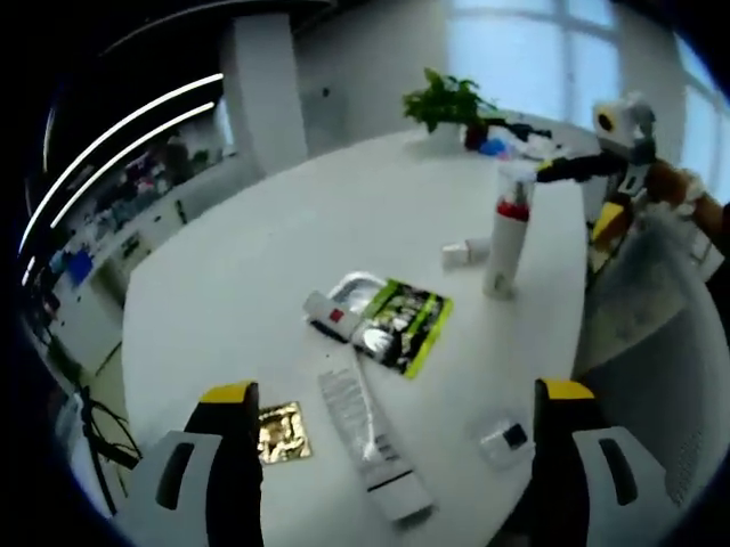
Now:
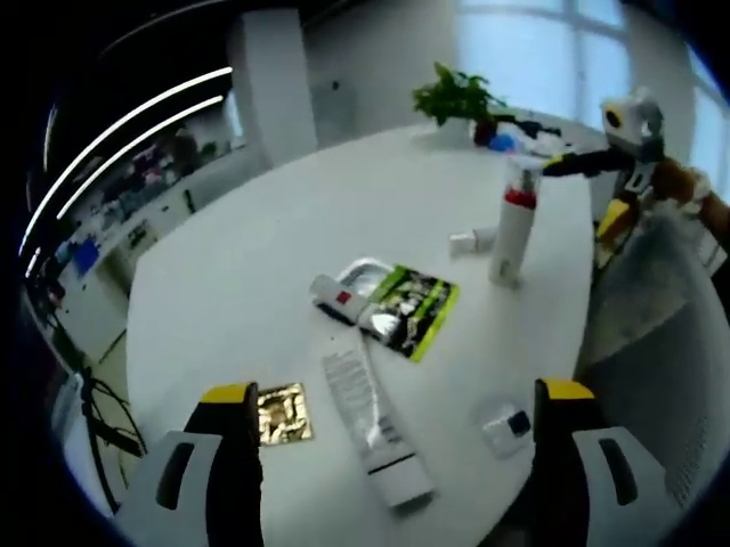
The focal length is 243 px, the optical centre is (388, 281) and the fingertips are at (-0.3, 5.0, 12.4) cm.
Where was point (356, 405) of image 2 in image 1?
[353, 424]
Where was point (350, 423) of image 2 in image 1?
[348, 441]
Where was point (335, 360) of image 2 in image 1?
[331, 378]
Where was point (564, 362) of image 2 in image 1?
[559, 372]
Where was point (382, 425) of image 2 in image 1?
[379, 443]
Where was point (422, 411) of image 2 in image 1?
[418, 426]
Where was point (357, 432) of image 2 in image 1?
[355, 449]
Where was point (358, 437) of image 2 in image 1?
[356, 453]
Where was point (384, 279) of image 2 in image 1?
[377, 294]
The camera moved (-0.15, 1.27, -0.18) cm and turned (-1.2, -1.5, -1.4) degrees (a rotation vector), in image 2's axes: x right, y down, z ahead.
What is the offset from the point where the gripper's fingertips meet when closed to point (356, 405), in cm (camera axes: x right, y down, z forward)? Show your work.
Same point in image 1: (353, 424)
Lens distortion: too large to triangulate
Depth by eye ~ 18.5 cm
Right of the camera ~ -2.7 cm
Down from the camera ~ 10.5 cm
Offset = (right, down, depth) - fingertips = (-2.7, 10.5, 18.5) - (-0.3, 5.0, 12.4) = (-2.4, 5.5, 6.1) cm
If I closed now, would that point be between the fingertips? no
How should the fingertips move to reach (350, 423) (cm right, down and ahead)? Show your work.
Same point in image 1: (348, 441)
Lens distortion: too large to triangulate
Depth by eye ~ 17.2 cm
Right of the camera ~ -3.1 cm
Down from the camera ~ 11.6 cm
Offset = (right, down, depth) - fingertips = (-3.1, 11.6, 17.2) - (-0.3, 5.0, 12.4) = (-2.8, 6.6, 4.8) cm
If I closed now, would that point be between the fingertips? no
